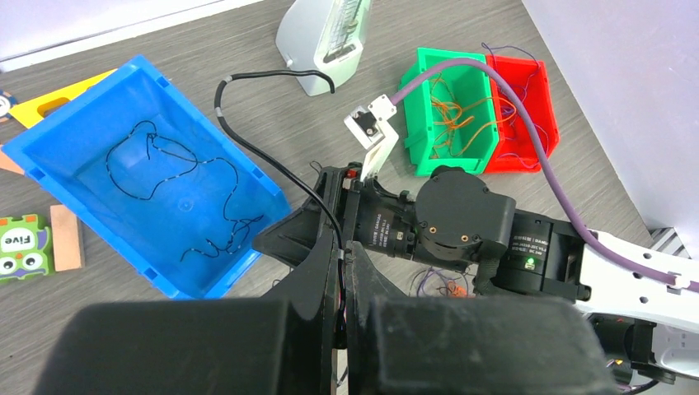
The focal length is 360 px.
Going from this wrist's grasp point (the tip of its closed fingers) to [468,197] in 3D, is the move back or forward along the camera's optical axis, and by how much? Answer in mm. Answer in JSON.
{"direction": "forward", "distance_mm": 97}

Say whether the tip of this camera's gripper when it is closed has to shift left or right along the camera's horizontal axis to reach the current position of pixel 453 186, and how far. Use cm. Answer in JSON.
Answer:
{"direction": "right", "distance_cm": 7.7}

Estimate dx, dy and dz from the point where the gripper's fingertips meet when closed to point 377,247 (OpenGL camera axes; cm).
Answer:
(2.9, -2.5, -17.0)

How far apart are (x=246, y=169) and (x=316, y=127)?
17.7cm

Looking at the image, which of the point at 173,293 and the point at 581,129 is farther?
the point at 581,129

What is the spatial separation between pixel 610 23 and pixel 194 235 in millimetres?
799

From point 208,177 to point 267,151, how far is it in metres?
0.087

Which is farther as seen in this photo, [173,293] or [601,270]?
[173,293]

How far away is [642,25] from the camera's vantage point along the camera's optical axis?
24.18 inches

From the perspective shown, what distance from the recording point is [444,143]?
1.940 ft

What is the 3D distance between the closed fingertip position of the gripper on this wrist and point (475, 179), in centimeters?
13.9

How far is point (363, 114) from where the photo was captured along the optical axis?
12.59 inches

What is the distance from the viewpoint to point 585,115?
71.5 centimetres

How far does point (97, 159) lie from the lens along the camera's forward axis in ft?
1.414

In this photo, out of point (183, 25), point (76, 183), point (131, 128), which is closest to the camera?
point (76, 183)

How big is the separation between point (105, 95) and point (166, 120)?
0.105 metres

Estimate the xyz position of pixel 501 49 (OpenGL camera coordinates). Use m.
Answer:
(0.289, 0.283, -0.673)

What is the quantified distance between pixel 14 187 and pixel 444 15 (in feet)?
2.254

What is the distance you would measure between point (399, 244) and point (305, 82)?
0.315 m

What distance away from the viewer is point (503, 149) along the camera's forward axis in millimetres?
624

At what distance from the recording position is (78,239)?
0.403 metres

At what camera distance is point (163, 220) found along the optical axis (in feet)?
1.456

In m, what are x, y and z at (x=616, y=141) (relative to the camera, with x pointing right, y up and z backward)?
(0.548, 0.116, -0.724)

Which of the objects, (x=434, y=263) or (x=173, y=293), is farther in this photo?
(x=173, y=293)

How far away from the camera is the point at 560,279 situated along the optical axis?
270mm

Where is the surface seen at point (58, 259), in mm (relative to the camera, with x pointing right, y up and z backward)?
(-325, -68, -394)

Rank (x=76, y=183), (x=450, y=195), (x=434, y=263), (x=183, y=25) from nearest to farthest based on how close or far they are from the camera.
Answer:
(x=450, y=195) < (x=434, y=263) < (x=76, y=183) < (x=183, y=25)
